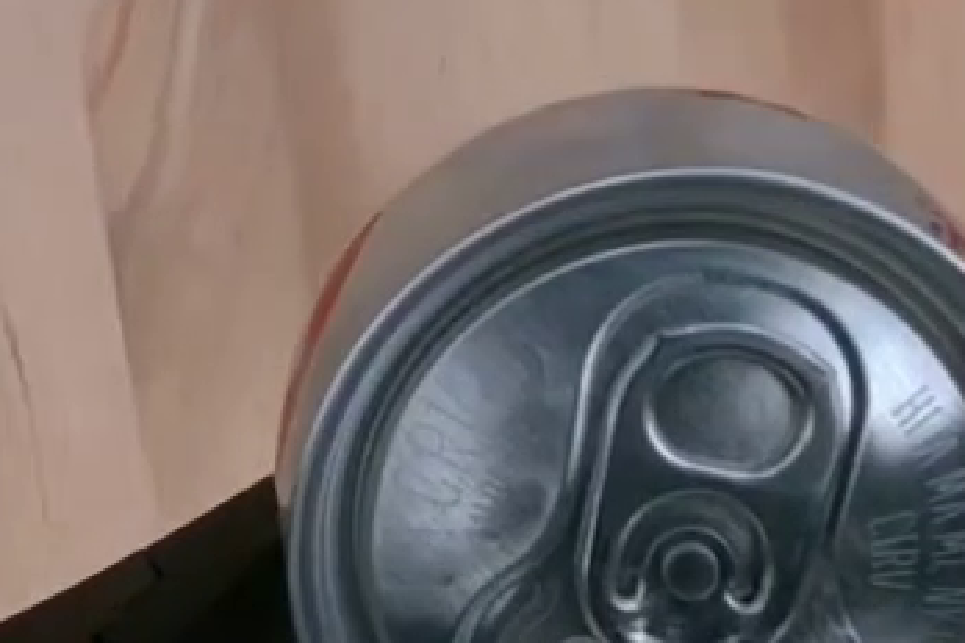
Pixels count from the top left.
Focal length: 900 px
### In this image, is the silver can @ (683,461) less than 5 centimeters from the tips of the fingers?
yep

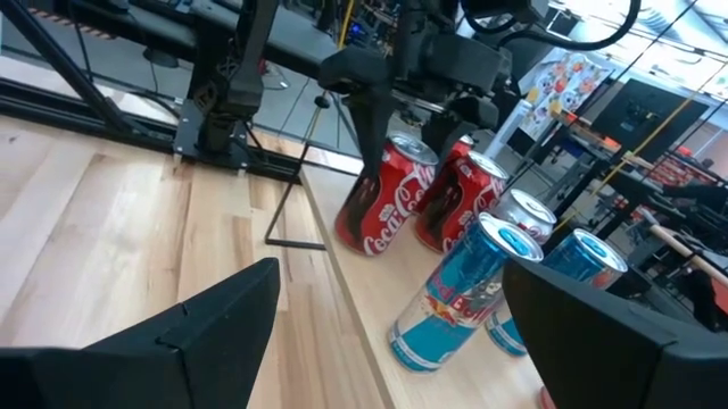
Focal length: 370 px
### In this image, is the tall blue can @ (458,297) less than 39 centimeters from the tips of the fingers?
yep

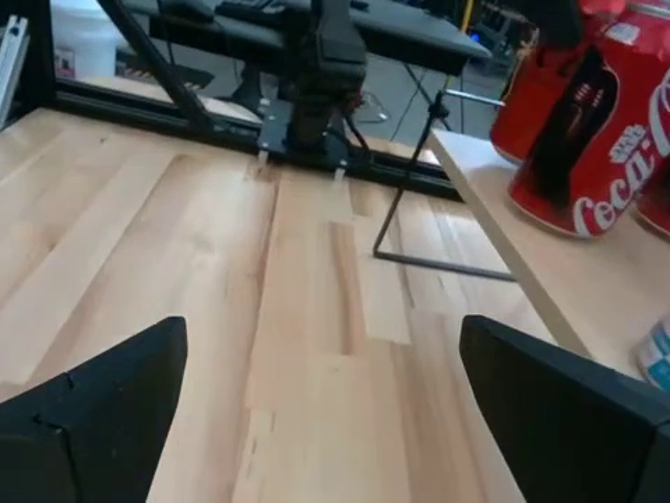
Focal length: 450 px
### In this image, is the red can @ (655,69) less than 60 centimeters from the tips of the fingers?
yep

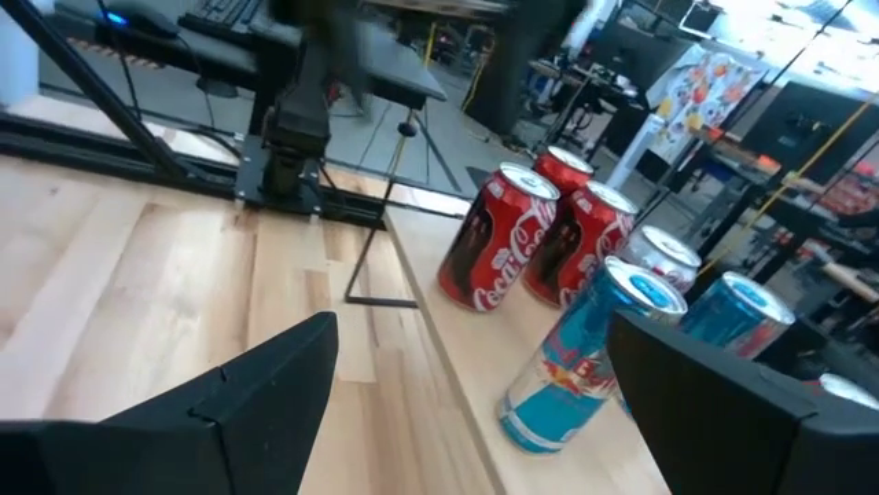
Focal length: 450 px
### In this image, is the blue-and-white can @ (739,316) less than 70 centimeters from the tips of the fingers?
yep

